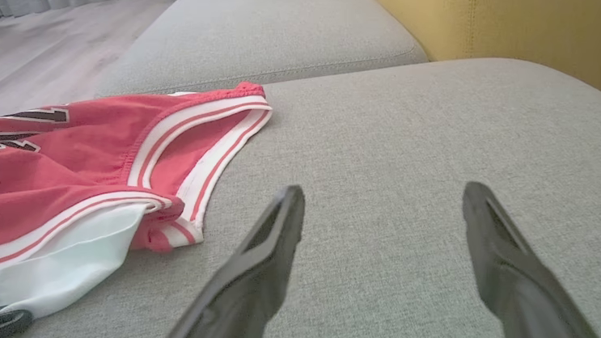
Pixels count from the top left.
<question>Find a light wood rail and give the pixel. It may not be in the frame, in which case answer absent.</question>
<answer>absent</answer>
